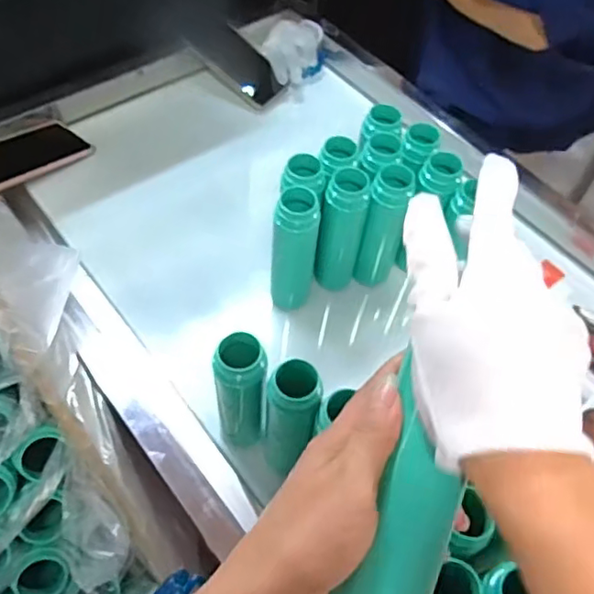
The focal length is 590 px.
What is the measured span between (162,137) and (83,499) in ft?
1.84

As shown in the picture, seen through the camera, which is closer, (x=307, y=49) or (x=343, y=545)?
(x=343, y=545)

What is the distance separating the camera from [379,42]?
1.23 meters

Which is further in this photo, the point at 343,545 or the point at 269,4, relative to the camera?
the point at 269,4

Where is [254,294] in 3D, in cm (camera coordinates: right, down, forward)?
(-5.8, -0.3, 81.0)

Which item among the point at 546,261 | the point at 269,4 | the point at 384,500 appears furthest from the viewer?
the point at 269,4

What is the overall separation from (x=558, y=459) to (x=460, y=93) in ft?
2.26

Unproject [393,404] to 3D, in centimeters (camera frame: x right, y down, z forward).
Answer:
(4.5, 5.0, 27.5)

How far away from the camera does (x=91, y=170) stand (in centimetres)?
80.9

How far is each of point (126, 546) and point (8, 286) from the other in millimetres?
227

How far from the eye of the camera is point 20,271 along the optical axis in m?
0.42

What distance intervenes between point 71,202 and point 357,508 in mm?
657

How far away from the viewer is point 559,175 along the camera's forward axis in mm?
1409

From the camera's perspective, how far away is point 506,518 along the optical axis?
232 mm

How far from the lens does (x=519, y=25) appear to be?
0.65 metres

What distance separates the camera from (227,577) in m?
0.24

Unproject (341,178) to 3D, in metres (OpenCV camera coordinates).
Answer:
(0.046, -0.123, 0.613)

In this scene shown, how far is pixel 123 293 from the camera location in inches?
28.56

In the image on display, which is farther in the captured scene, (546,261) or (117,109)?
(117,109)

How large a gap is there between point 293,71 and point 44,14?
1.170 ft

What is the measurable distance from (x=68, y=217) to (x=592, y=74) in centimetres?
70.0

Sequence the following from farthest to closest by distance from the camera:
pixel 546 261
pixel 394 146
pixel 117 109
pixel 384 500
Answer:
pixel 117 109 > pixel 546 261 > pixel 394 146 > pixel 384 500

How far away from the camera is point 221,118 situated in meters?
0.89
